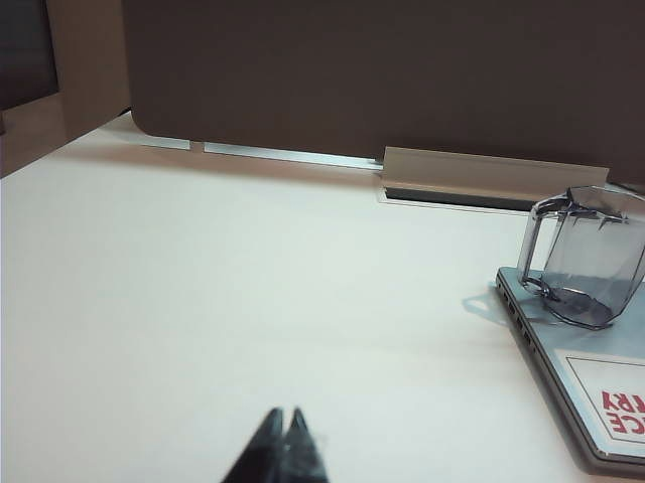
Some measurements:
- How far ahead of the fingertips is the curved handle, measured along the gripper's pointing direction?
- Ignoring sideways offset, the curved handle is ahead of the fingertips along the gripper's pointing direction by 27.7 cm.
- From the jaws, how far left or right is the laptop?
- Laterally, the laptop lies away from the gripper tips by 20.2 cm to the right.
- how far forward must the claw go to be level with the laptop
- Ignoring sideways offset, the laptop is ahead of the fingertips along the gripper's pointing direction by 19.1 cm.
